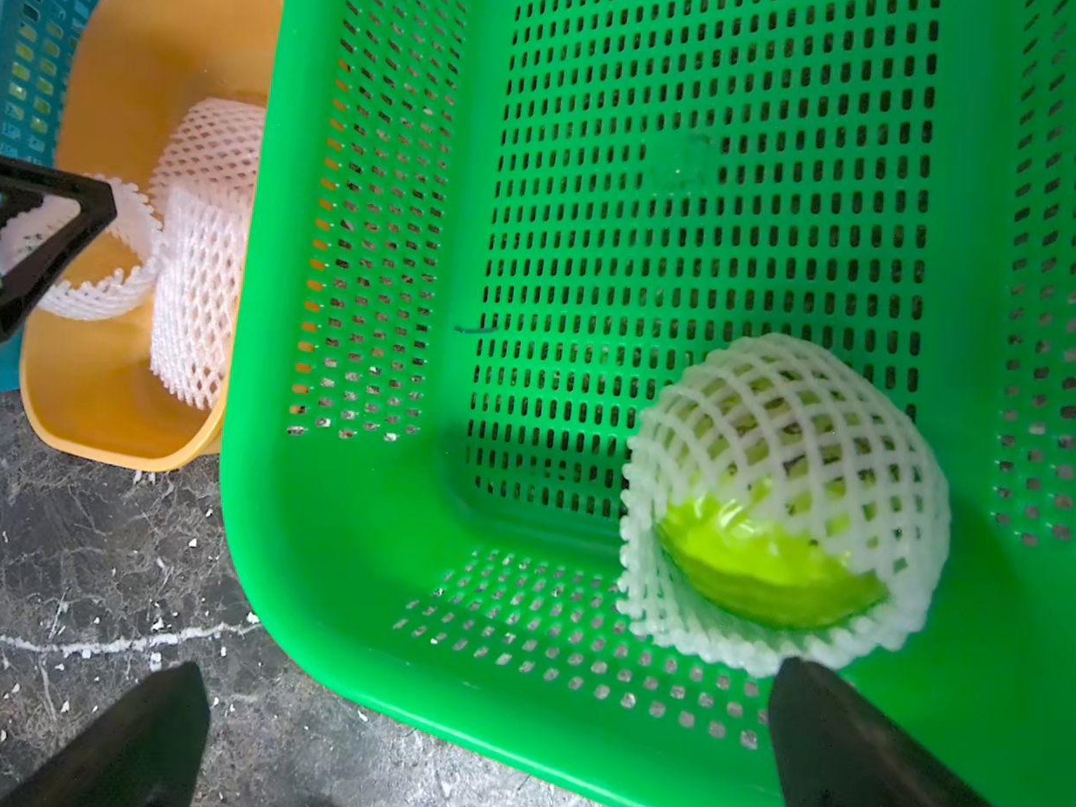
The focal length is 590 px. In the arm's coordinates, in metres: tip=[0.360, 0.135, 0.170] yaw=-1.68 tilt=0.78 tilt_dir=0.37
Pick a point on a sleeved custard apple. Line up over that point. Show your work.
Sleeved custard apple: pixel (781, 463)
Spot straight below the gripper: (618, 601)
Offset right in the image: about 0.049 m
Offset up in the image: about 0.038 m
Image right, in the arm's axes = (cos(yaw), sin(yaw)) = (cos(-1.68), sin(-1.68)) = (-0.109, -0.994)
Image up, in the arm's axes = (-sin(yaw), cos(yaw)) = (0.994, -0.109)
Move = offset right * image right + offset up * image up = 0.049 * (-0.109, -0.994) + 0.038 * (0.994, -0.109) = (0.032, -0.053) m
New position = tip + move = (0.360, 0.135) + (0.032, -0.053) = (0.392, 0.082) m
Length of the move = sqrt(0.032^2 + (-0.053)^2) = 0.062 m
Lined up to begin with (within 0.02 m)? 0.062 >= 0.02, so no
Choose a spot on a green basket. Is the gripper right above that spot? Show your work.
Green basket: pixel (735, 99)
Spot straight below the gripper: (618, 601)
Offset right in the image: about 0.048 m
Offset up in the image: about 0.176 m
Image right, in the arm's axes = (cos(yaw), sin(yaw)) = (cos(-1.68), sin(-1.68)) = (-0.109, -0.994)
Image up, in the arm's axes = (-sin(yaw), cos(yaw)) = (0.994, -0.109)
Move = offset right * image right + offset up * image up = 0.048 * (-0.109, -0.994) + 0.176 * (0.994, -0.109) = (0.170, -0.067) m
New position = tip + move = (0.360, 0.135) + (0.170, -0.067) = (0.530, 0.068) m
Length of the move = sqrt(0.170^2 + (-0.067)^2) = 0.183 m
Lined up (within 0.02 m)? 0.183 >= 0.02, so no
